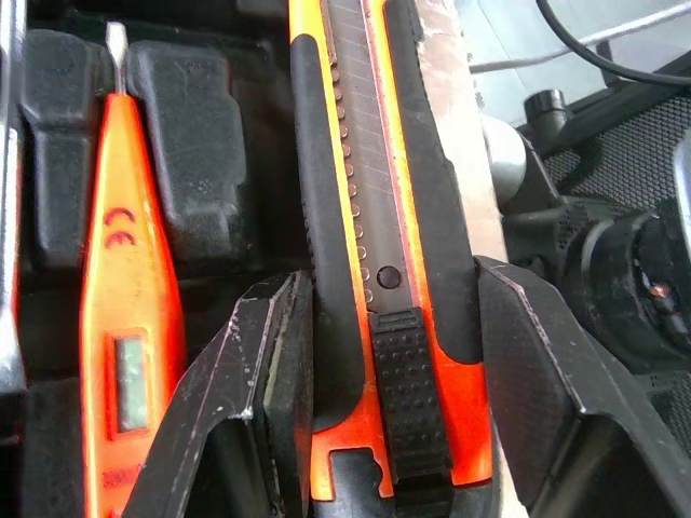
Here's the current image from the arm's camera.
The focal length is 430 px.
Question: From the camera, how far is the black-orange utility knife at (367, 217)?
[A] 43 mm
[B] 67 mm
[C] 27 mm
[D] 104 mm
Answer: [D] 104 mm

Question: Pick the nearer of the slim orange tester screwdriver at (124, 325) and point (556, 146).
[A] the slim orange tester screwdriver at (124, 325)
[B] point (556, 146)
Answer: [A] the slim orange tester screwdriver at (124, 325)

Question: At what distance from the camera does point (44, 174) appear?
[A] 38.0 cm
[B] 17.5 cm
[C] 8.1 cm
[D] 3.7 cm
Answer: [C] 8.1 cm

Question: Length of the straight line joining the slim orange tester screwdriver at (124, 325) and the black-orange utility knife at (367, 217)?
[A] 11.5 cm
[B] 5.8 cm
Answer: [B] 5.8 cm

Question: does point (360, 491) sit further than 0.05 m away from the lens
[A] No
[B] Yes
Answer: [B] Yes

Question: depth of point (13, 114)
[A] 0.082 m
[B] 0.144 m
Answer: [A] 0.082 m

